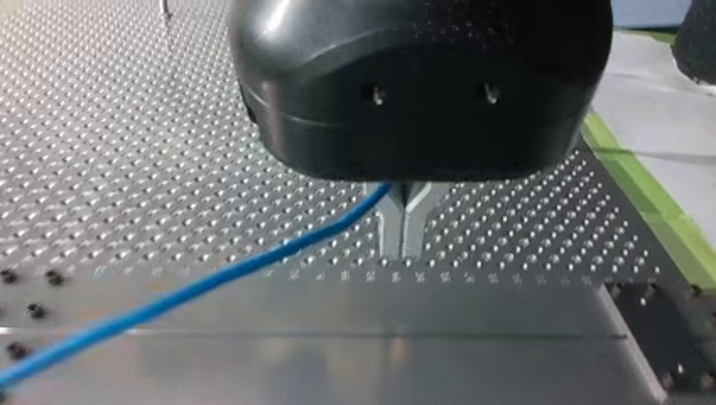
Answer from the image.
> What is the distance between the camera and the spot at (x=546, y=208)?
Approx. 19.5 in
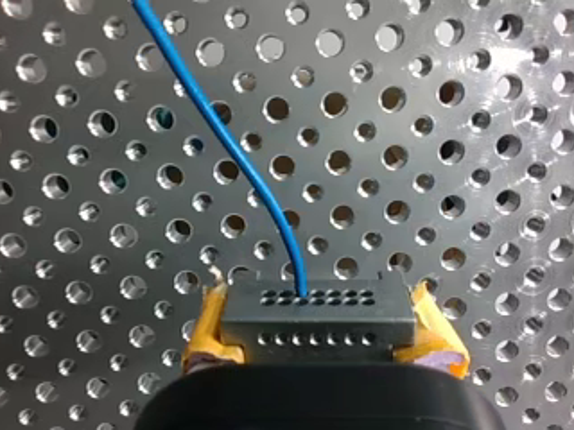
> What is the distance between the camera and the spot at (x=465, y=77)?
Approx. 7.3 in
